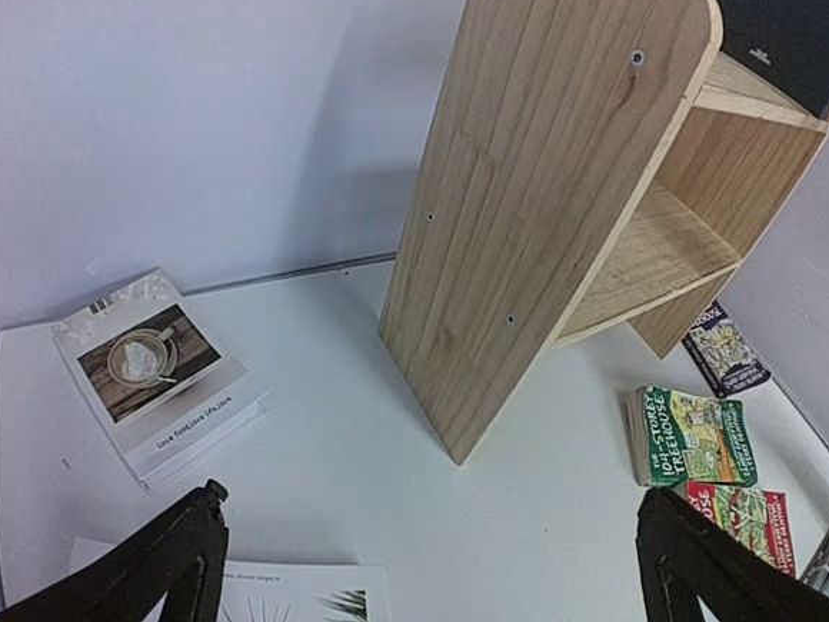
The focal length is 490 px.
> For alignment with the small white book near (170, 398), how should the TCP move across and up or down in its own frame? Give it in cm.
The in-plane displacement from the gripper axis to the small white book near (170, 398) amounts to 25.8 centimetres left and 20.1 centimetres down.
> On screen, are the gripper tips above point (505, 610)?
Yes.
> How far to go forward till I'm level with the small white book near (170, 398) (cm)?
Projected onto the approach axis, the distance from the fingertips to the small white book near (170, 398) comes to 26.2 centimetres.
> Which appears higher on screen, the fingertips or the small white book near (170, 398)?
The small white book near (170, 398) is higher in the image.
